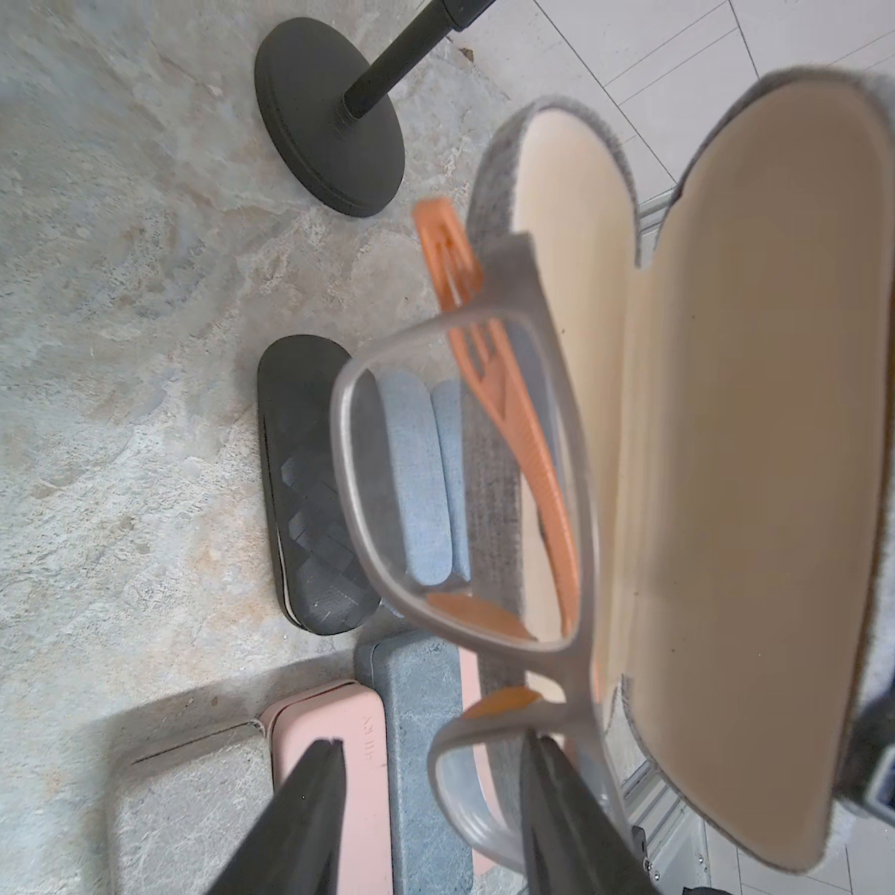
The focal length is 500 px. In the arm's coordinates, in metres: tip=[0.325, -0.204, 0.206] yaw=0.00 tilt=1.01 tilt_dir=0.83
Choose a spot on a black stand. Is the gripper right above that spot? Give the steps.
Black stand: pixel (330, 116)
Going straight down, the gripper lands at: (121, 657)
Error right in the image ≈ 0.078 m
Error up in the image ≈ 0.308 m
Image right, in the arm's axes = (cos(yaw), sin(yaw)) = (cos(0.00), sin(0.00)) = (1.000, 0.000)
Image up, in the arm's axes = (-sin(yaw), cos(yaw)) = (0.000, 1.000)
Move = error right · image right + error up · image up = 0.078 · (1.000, 0.000) + 0.308 · (0.000, 1.000) = (0.078, 0.308) m
Target = tip + move = (0.325, -0.204) + (0.078, 0.308) = (0.403, 0.104) m
Length of the move = √(0.078² + 0.308²) = 0.318 m
Lined up (within 0.02 m)? 0.318 ≥ 0.02, so no
